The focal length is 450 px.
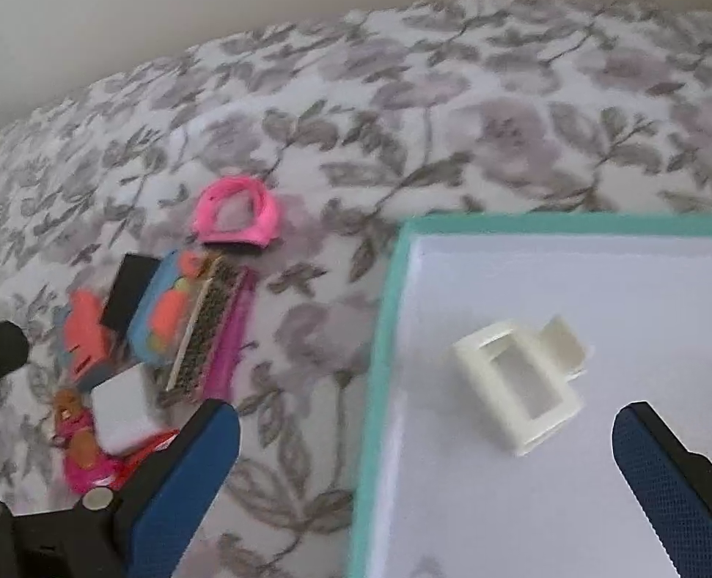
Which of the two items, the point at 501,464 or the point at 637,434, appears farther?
the point at 501,464

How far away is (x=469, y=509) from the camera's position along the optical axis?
174mm

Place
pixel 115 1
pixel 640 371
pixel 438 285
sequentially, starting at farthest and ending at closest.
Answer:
pixel 115 1 > pixel 438 285 > pixel 640 371

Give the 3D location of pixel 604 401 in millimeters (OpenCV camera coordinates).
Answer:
(110, 52, 176)

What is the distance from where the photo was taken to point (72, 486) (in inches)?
8.06

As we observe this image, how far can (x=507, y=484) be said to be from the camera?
0.174 metres

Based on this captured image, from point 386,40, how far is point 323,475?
1.138 ft

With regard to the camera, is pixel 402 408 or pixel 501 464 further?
pixel 402 408

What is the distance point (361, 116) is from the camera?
1.011 feet

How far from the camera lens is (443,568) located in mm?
165

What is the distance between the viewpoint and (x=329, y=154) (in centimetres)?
30.3

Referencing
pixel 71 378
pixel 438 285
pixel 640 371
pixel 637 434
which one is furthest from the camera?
pixel 71 378

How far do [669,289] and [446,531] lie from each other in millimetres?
160

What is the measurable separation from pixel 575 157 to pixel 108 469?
1.085 feet

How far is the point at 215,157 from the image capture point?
0.338 meters

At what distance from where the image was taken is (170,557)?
0.072 m

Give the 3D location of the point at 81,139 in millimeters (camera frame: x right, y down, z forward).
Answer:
(-346, -175, 461)

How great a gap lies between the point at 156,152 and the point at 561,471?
0.395m

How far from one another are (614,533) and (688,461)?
114 mm

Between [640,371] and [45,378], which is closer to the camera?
[640,371]

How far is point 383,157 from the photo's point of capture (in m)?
0.288

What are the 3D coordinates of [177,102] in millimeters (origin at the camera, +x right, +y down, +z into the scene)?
(-191, -188, 415)

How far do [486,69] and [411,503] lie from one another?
0.297 metres
